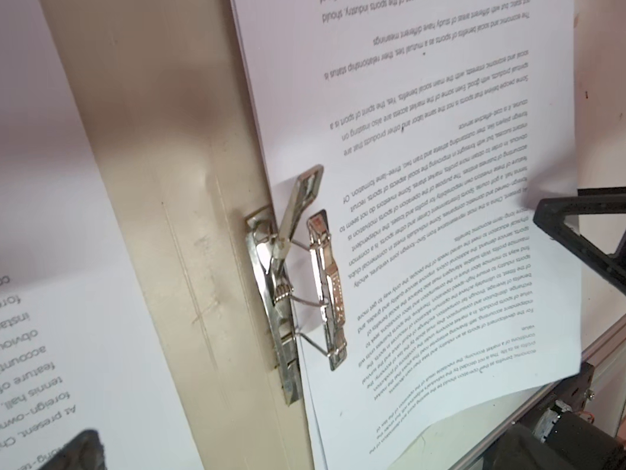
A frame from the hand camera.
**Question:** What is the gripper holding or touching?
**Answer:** A black, finger-like part at the right overlaps the edge of the printed pages, but it isn't clear whether it is touching or gripping them.

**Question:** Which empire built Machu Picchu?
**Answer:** The Inca Empire.

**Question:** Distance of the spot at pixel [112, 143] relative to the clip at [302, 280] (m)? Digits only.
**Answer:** 0.098

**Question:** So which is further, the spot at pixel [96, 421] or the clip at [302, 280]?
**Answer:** clip at [302, 280]

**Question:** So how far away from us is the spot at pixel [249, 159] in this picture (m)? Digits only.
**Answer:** 0.152

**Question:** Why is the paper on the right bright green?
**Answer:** It isn't green; it's white.

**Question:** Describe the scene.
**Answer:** An open beige folder or binder holds printed sheets of paper, kept in place by a metal lever mechanism. Another printed page lies to the left. Black parts, probably of the gripper, show at the right and bottom edges.

